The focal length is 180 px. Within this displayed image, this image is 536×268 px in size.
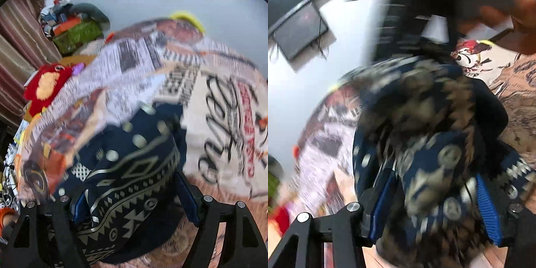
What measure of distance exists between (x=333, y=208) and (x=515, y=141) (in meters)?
0.38

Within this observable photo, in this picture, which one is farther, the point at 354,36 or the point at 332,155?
the point at 354,36

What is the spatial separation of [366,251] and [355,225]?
25.8cm

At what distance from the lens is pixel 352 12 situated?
3.791 feet

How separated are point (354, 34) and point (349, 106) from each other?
0.95 meters

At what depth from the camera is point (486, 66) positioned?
0.41 metres

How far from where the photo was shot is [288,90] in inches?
48.06

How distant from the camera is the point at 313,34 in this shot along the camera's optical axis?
3.502 feet

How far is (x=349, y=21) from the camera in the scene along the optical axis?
1.18m

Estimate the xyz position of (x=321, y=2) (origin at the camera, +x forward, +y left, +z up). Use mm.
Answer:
(1019, 693, 996)

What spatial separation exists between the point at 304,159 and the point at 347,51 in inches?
41.14

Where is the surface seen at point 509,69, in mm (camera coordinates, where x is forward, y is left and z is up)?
(303, -218, 135)

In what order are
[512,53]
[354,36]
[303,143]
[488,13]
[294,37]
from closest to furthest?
1. [488,13]
2. [512,53]
3. [303,143]
4. [294,37]
5. [354,36]

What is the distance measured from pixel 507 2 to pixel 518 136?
0.587 feet

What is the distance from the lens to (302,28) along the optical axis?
1.01m

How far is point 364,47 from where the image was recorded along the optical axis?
52.43 inches

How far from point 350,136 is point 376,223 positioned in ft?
1.58

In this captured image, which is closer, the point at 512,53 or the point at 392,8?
the point at 392,8

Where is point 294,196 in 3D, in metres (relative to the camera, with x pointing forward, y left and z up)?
(0.670, 0.498, -0.280)

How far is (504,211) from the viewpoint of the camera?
0.07 m

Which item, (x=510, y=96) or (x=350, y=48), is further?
(x=350, y=48)

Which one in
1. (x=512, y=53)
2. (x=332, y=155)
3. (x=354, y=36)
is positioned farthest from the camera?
(x=354, y=36)

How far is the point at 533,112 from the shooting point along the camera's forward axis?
0.672 feet
